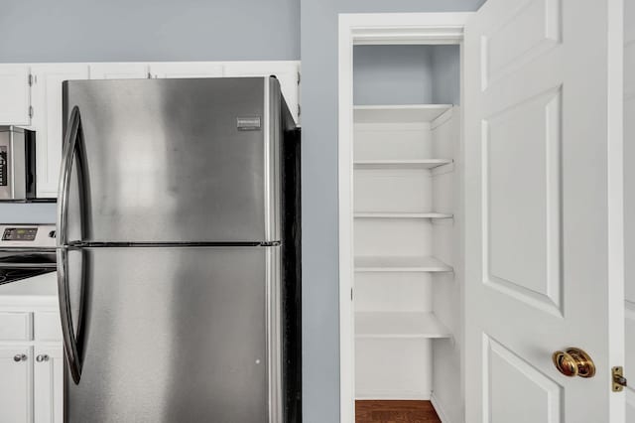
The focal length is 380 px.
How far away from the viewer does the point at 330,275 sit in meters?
1.65

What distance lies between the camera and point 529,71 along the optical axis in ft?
3.57

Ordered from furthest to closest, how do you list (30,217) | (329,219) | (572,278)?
(30,217) → (329,219) → (572,278)

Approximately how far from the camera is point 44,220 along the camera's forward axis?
2271mm

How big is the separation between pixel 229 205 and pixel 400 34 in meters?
1.10

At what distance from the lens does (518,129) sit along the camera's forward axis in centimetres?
115

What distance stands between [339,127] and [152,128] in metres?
0.76

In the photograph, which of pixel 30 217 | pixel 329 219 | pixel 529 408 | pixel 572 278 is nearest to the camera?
pixel 572 278

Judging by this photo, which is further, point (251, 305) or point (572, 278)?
point (251, 305)

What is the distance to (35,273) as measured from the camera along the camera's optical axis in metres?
2.01

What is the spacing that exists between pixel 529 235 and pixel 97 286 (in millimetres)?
1325

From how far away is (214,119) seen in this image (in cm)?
123

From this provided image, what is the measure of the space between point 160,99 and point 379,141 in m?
1.67

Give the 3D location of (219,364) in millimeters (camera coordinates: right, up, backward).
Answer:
(-314, -492, -1230)

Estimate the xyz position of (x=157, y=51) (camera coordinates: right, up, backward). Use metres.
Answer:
(-0.96, 0.96, -2.30)

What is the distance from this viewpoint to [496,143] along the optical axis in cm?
129

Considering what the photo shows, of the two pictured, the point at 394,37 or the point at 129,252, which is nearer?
the point at 129,252

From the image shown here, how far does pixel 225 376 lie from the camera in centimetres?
123

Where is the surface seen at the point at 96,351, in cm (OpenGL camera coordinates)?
(-71, -45, -123)

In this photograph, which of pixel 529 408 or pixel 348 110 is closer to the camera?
pixel 529 408

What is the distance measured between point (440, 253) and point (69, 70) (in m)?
2.36

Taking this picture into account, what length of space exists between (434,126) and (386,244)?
2.80 feet

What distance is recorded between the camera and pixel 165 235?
123 centimetres
